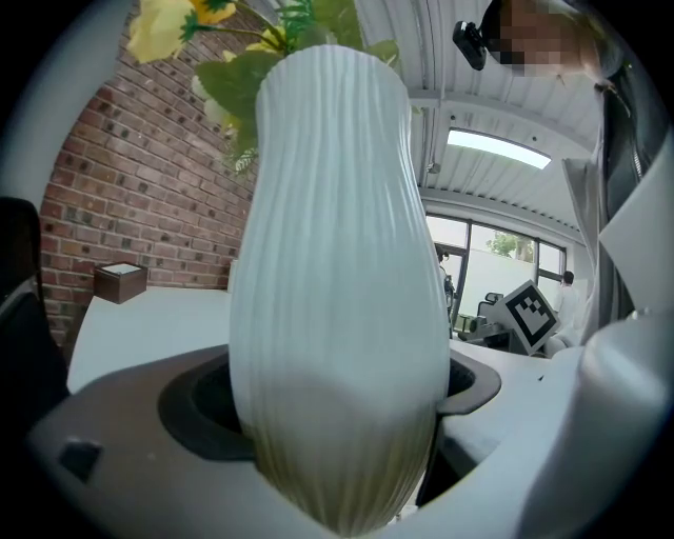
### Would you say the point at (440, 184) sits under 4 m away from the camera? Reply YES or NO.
YES

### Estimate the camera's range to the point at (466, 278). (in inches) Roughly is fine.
Estimated at 103 in.

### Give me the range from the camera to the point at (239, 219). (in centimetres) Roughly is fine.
Close to 87 cm.

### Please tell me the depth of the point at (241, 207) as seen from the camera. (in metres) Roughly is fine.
Somewhere near 0.87 m.

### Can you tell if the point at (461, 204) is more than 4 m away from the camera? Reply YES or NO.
NO

